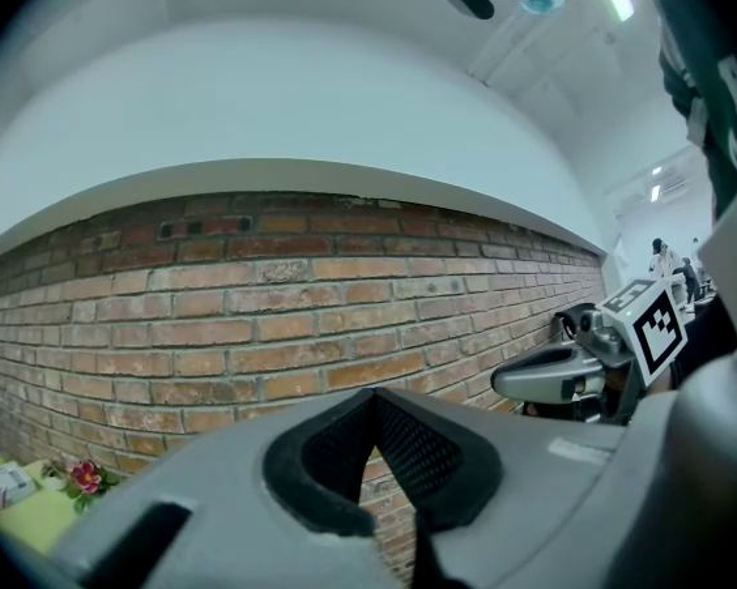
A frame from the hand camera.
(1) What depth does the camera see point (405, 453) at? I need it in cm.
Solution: about 7.4 cm
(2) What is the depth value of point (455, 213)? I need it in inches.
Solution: about 23.8 in
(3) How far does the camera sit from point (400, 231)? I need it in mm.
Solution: about 512 mm
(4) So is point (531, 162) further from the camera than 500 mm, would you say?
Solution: yes
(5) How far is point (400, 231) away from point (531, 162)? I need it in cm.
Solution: about 95.3 cm
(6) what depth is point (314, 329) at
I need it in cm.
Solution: about 39.2 cm
